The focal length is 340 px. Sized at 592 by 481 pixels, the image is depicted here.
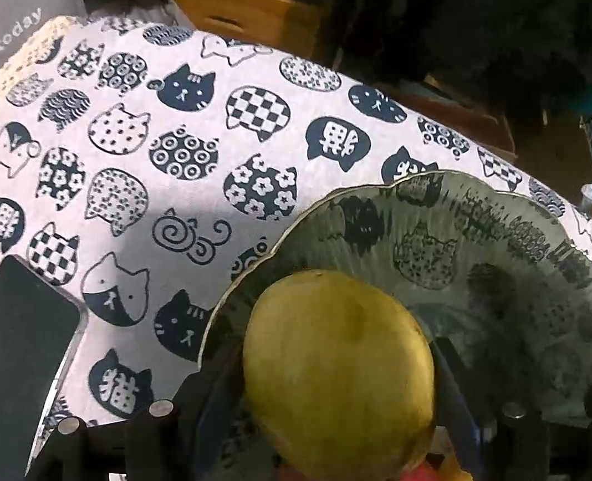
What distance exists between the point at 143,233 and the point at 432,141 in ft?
0.610

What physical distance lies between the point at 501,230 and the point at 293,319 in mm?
169

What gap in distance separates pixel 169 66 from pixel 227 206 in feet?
0.370

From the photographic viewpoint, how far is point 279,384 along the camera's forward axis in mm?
85

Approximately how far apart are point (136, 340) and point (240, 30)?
0.626 metres

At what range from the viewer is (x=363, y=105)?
205 mm

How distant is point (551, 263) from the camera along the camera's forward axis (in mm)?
181

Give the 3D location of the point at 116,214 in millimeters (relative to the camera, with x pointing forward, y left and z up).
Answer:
(178, 104, 16)

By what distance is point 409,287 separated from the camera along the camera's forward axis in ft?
0.616

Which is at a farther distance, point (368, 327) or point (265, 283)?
point (265, 283)

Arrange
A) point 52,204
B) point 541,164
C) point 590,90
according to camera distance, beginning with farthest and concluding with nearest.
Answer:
point 541,164 > point 590,90 > point 52,204

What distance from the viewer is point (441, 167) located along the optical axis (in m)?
0.198

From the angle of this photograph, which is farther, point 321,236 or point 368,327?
point 321,236

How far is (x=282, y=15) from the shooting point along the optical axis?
51.7 cm

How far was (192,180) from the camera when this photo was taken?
187mm

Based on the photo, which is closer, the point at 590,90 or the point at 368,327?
the point at 368,327

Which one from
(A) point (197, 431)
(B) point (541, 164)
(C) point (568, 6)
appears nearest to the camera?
(A) point (197, 431)

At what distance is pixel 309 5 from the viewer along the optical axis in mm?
483

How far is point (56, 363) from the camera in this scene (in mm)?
140

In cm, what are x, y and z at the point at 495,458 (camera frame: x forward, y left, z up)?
(5.6, -4.4, -5.0)

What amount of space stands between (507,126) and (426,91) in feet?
0.586

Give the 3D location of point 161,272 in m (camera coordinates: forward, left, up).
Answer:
(0.175, 0.074, -0.017)

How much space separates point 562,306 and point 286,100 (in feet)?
0.760
